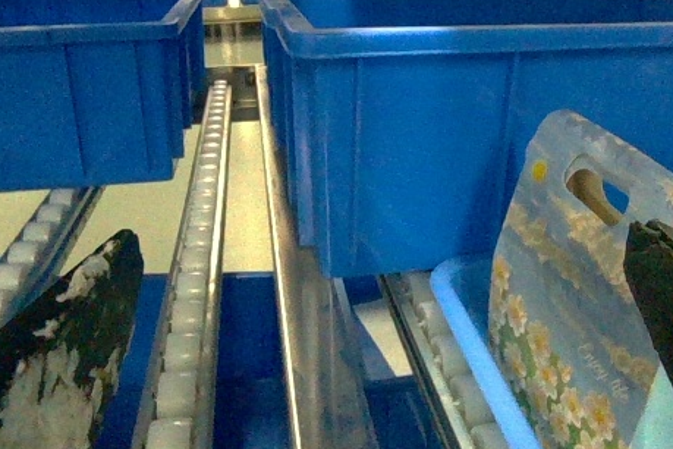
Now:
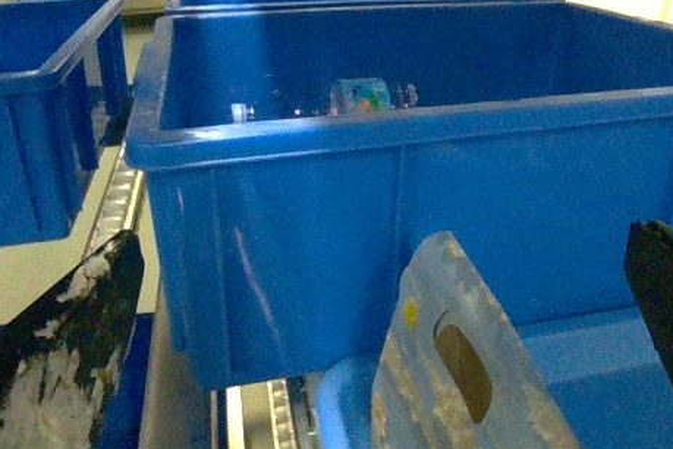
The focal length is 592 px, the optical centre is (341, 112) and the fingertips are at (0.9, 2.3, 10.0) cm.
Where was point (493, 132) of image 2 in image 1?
[593, 46]
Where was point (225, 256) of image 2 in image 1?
[361, 141]
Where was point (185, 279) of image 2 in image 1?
[326, 163]
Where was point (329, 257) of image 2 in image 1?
[448, 154]
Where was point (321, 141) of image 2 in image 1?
[451, 43]
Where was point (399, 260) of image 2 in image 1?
[507, 163]
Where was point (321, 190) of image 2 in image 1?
[447, 88]
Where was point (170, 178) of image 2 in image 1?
[323, 68]
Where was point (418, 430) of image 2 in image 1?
[547, 267]
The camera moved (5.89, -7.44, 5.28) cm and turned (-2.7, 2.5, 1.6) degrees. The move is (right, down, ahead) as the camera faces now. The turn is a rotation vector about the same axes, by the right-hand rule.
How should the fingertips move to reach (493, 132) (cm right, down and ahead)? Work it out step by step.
In image 1: (593, 46)
Lens distortion: small
Corrected for the turn = (593, 46) rotated by (2.7, -2.5, -1.6) degrees = (562, 12)
Disparity in y = 12 - 132 = -120 px
Pixels from centre = 12 - 112 = -100 px
Depth = (focal length · move down - pixels from centre · move ahead) / disparity = (592 · (-7.44) - (-100) · 5.28) / (-120) = (-4404.48 - (-528)) / (-120) = -3876.48 / (-120) = 32.3 cm
Right of the camera = (x - centre x) · depth / focal length = (493 - 341) · 32.3 / 592 = 8.3 cm
Down from the camera = (y - centre y) · depth / focal length = (132 - 112) · 32.3 / 592 = 1.1 cm
From the fingertips = (right, down, depth) - fingertips = (8.3, 1.1, 32.3) - (0.9, 2.3, 10.0) = (7.4, -1.2, 22.3) cm
Between the fingers? no
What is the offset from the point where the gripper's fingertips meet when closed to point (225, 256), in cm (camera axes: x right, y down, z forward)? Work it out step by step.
In image 1: (361, 141)
Lens distortion: small
Corrected for the turn = (361, 141) rotated by (2.7, -2.5, -1.6) degrees = (336, 113)
Disparity in y = 113 - 256 = -143 px
Pixels from centre = 113 - 112 = 1 px
Depth = (focal length · move down - pixels from centre · move ahead) / disparity = (592 · (-7.44) - 1 · 5.28) / (-143) = (-4404.48 - 5.28) / (-143) = -4409.76 / (-143) = 30.8 cm
Right of the camera = (x - centre x) · depth / focal length = (225 - 341) · 30.8 / 592 = -6.0 cm
Down from the camera = (y - centre y) · depth / focal length = (256 - 112) · 30.8 / 592 = 7.5 cm
From the fingertips = (right, down, depth) - fingertips = (-6.0, 7.5, 30.8) - (0.9, 2.3, 10.0) = (-6.9, 5.2, 20.8) cm
Between the fingers? no
